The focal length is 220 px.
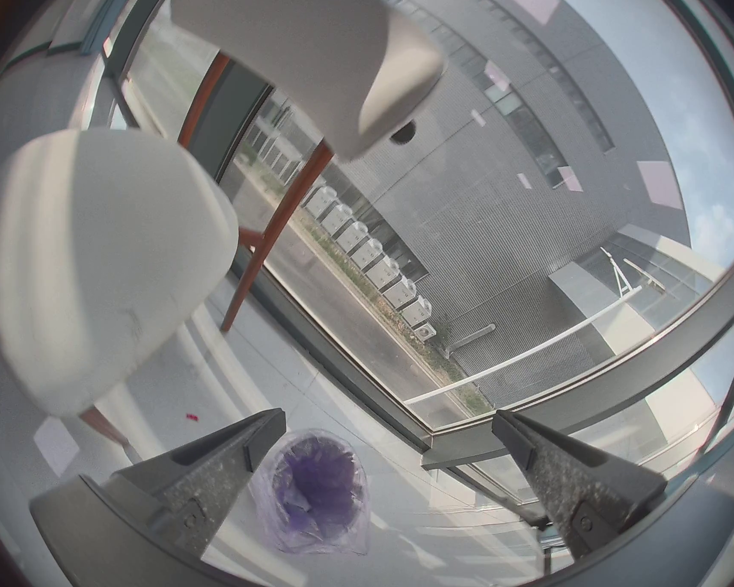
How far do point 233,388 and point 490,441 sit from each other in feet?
3.043

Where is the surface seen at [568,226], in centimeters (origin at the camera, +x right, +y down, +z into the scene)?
(50.9, -18.1, 42.7)

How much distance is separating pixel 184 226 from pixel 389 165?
46.5 centimetres

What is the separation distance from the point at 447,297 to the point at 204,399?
720 mm

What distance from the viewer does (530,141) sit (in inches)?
14.98

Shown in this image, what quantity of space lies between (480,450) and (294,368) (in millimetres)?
780

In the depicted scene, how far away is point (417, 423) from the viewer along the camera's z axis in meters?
0.890

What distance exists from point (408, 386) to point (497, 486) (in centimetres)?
116.3

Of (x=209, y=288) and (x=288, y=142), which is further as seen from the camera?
(x=288, y=142)

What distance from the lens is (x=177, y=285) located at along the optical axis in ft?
0.658

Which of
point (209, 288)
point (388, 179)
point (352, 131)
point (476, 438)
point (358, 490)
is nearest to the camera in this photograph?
point (352, 131)

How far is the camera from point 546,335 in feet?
1.854

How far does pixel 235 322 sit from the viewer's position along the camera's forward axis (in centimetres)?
64.6

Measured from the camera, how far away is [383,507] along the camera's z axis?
1.935ft

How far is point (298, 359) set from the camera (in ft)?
2.431

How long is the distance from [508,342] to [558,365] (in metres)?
0.240

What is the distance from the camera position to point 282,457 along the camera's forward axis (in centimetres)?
33.6

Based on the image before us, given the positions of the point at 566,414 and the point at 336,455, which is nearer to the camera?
the point at 336,455

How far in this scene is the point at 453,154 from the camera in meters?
0.457

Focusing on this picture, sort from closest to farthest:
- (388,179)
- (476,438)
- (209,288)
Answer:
(209,288) → (388,179) → (476,438)

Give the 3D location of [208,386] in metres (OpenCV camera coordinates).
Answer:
(-0.424, 0.240, 0.490)

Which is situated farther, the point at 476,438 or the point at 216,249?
the point at 476,438

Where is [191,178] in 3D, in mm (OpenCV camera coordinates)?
(-268, -177, 267)
